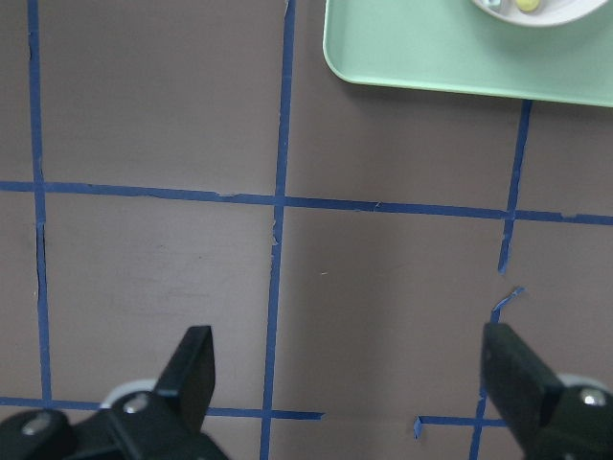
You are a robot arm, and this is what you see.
- In image space from the wrist cam, does the gripper go up or down toward the rectangular mint-green tray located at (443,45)?
- up
- State the distance between the gripper fingertips and the white plate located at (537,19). Give it in inches.
- 15.8 inches
- In the direction the gripper is pointing, how far off is the rectangular mint-green tray, in inches?
- 12.1 inches
